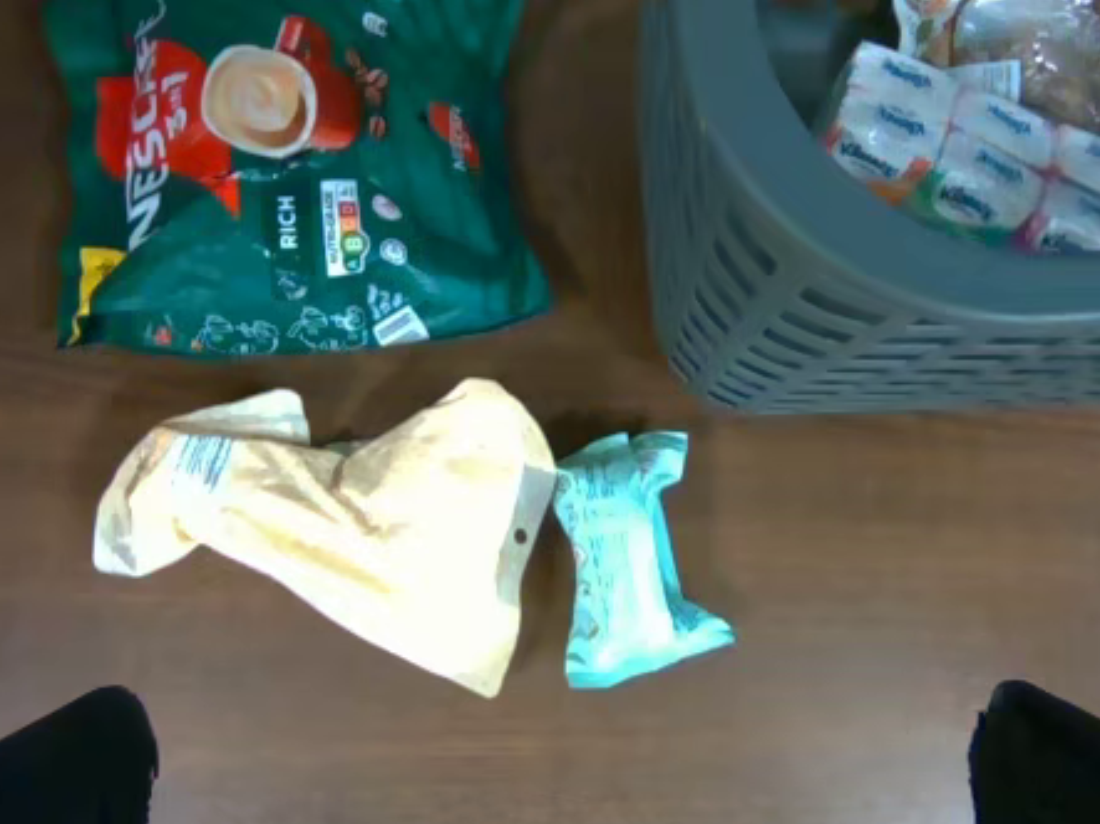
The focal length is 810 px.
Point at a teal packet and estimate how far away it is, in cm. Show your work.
Position in the image: (641, 629)
Opposite edges: (598, 439), (653, 671)
Size in the image = √((653 − 598)² + (671 − 439)²) = 238 px
Real size ≈ 11.5 cm
Depth = focal length × real size / size in the image = 810 × 11.5 / 238 = 39.1 cm
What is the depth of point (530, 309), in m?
0.42
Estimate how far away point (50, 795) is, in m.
0.08
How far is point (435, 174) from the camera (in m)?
0.40
